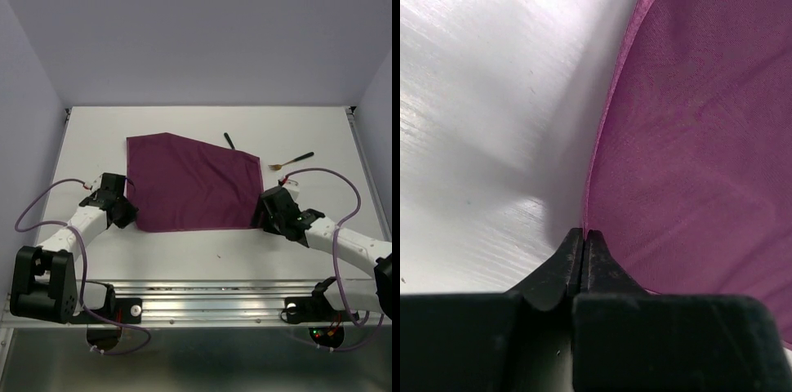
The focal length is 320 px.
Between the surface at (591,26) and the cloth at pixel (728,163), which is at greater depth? cloth at pixel (728,163)
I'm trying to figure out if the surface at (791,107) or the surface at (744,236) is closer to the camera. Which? surface at (791,107)
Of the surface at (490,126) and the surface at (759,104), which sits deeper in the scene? surface at (759,104)
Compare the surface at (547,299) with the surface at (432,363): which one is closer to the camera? surface at (432,363)
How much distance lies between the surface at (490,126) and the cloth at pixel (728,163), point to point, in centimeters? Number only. 13.0
